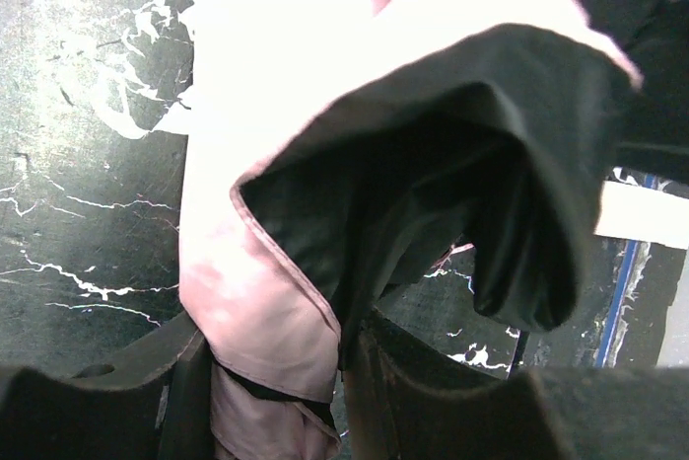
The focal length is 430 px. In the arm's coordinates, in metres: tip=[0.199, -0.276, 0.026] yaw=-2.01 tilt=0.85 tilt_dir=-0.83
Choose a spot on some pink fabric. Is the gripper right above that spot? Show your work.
Pink fabric: at (356, 44)
Where the gripper would land: (272, 284)
Gap right in the picture ~ -0.005 m (as if seen from straight overhead; perspective puts the point's pixel right of the landing spot)
Gap up in the picture ~ 0.065 m
Picture right, in the arm's axes = (cos(yaw), sin(yaw)) = (cos(-2.01), sin(-2.01)) = (-0.425, -0.905)
Picture up, in the arm's axes = (-sin(yaw), cos(yaw)) = (0.905, -0.425)
Move = gap right * picture right + gap up * picture up = -0.005 * (-0.425, -0.905) + 0.065 * (0.905, -0.425) = (0.061, -0.023) m
New position = tip + move = (0.199, -0.276) + (0.061, -0.023) = (0.260, -0.299) m
Length of the move = sqrt(0.061**2 + (-0.023)**2) = 0.065 m
Lined up (within 0.02 m)? 0.065 >= 0.02, so no
